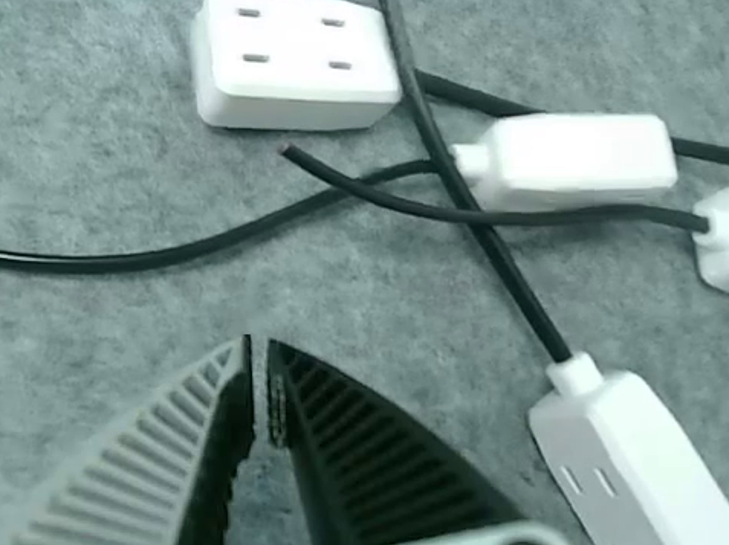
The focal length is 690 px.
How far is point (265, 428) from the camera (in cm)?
15.3
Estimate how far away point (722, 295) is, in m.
0.206
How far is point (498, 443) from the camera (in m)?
0.170
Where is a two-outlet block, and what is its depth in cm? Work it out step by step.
Pixel: (297, 60)
Endpoints: (189, 54), (394, 61)
Size in the image = sqrt((394 - 189)**2 + (61 - 54)**2) = 205 px
Real size ~ 5.0 cm
Depth = focal length * real size / size in the image = 690 * 5.0 / 205 = 16.8 cm
